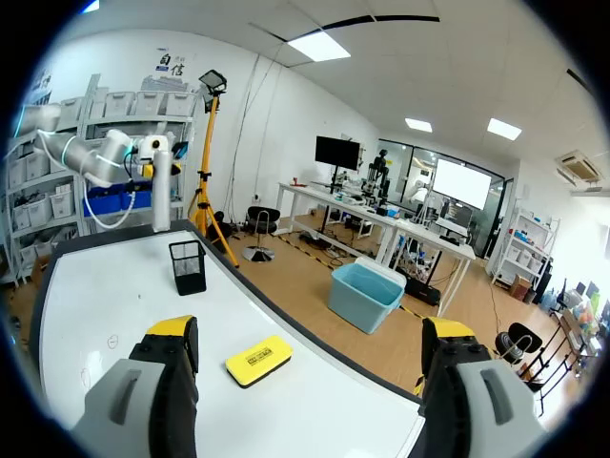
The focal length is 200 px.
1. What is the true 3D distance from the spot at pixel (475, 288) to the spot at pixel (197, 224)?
roughly 390cm
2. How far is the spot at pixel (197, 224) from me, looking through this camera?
Its depth is about 187cm.
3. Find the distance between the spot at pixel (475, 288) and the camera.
Its depth is about 227cm.
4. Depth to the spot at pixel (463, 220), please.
Its depth is about 163cm.
